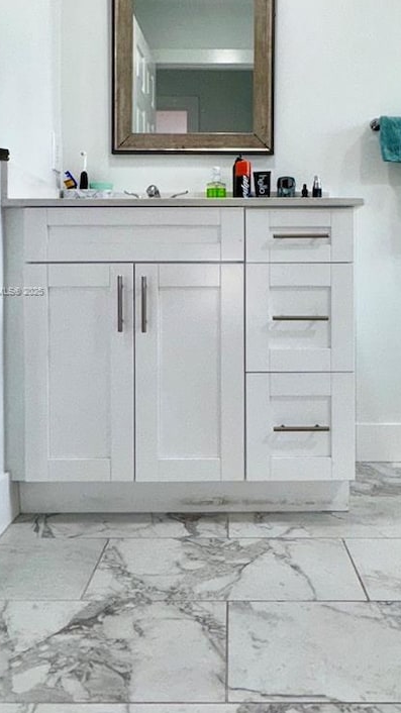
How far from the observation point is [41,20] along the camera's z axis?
2.12 metres

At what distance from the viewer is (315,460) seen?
1.89m

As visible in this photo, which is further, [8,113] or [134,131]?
[134,131]

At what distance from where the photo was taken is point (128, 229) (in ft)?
6.07

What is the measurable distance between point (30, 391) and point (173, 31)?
1.35 metres

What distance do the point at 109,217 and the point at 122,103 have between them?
73 cm

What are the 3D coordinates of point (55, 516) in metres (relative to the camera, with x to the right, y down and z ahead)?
(-0.41, 0.44, 1.98)

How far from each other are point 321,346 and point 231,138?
3.00 ft

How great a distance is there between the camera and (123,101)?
2352 millimetres

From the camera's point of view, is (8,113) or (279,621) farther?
(8,113)

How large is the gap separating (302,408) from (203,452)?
0.30 metres

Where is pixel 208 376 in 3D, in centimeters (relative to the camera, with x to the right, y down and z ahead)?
(2, 5, 188)

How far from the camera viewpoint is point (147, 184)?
7.86ft

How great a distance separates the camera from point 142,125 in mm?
2355

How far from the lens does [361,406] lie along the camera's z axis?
2491mm

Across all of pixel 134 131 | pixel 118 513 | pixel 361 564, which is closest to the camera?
pixel 361 564

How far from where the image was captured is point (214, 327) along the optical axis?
1870mm

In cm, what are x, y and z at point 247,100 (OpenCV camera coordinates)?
(17, -91, 233)

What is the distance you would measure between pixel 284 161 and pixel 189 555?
1.41 m

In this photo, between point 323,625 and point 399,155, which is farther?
point 399,155

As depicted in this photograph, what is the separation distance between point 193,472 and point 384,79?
155cm

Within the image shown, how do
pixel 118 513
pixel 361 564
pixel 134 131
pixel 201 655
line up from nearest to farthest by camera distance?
pixel 201 655
pixel 361 564
pixel 118 513
pixel 134 131

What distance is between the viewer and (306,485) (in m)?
1.96
